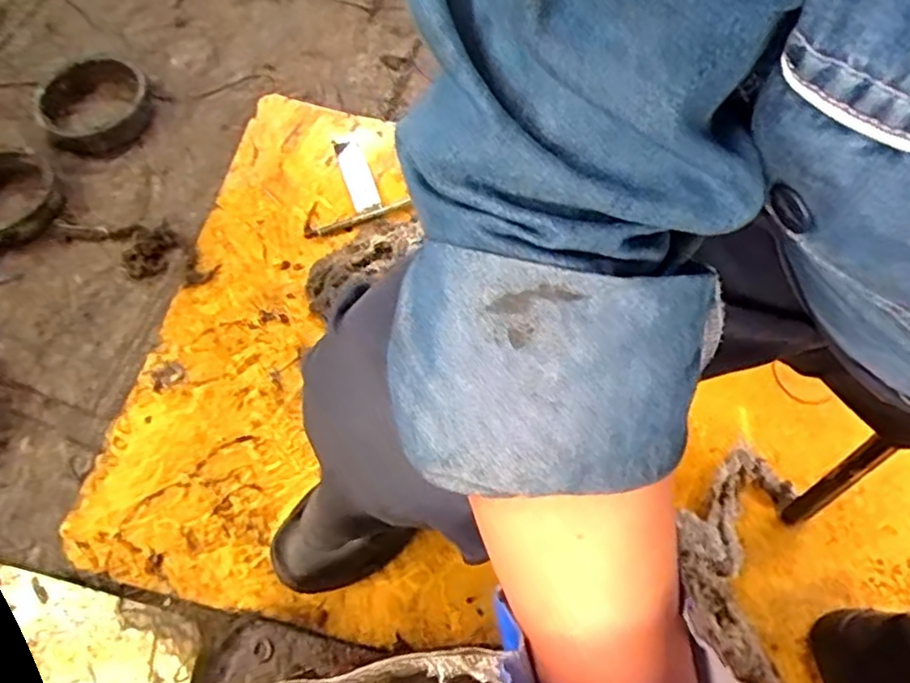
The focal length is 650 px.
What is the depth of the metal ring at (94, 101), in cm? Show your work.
Endpoints: (34, 106), (153, 106)
Physical size ≈ 16.1 cm
Size in the image = 153 - 34 = 119 px
Depth = focal length × physical size / size in the image = 650 × 16.1 / 119 = 87.9 cm
